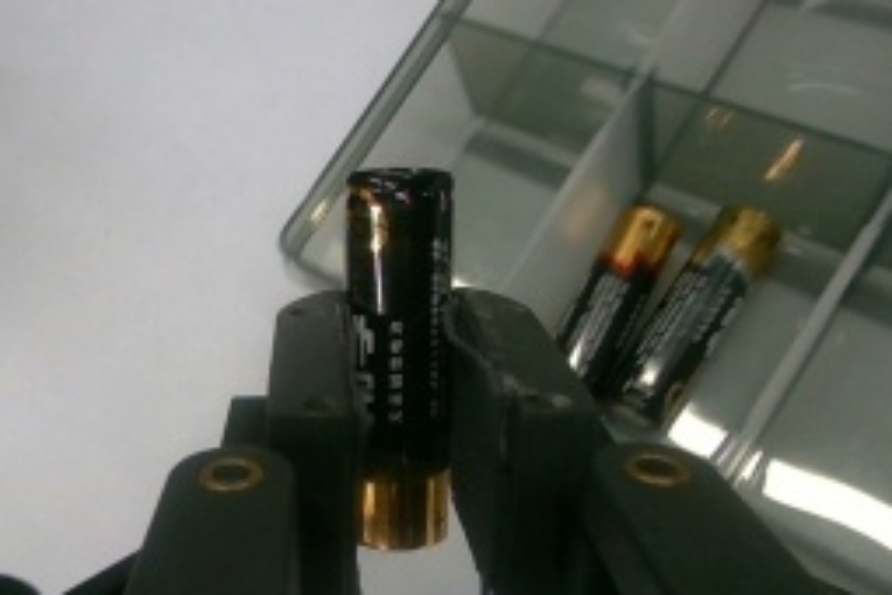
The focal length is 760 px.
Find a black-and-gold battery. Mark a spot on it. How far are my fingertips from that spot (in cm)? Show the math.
Where the fingertips would meet: at (401, 418), depth ≈ 11.2 cm
Black-and-gold battery: at (603, 316), depth ≈ 16.3 cm
Forward = object depth − fingertip depth = 16.3 − 11.2 = 5.1 cm
Right of the fingertips ≈ 4.7 cm
Down from the fingertips ≈ -1.9 cm
Straight-line distance = √(forward² + right² + down²) = √(5.1² + 4.7² + (-1.9)²) = 7.2 cm
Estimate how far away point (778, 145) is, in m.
0.138
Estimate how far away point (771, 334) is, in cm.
16.0
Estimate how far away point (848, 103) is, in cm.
17.0
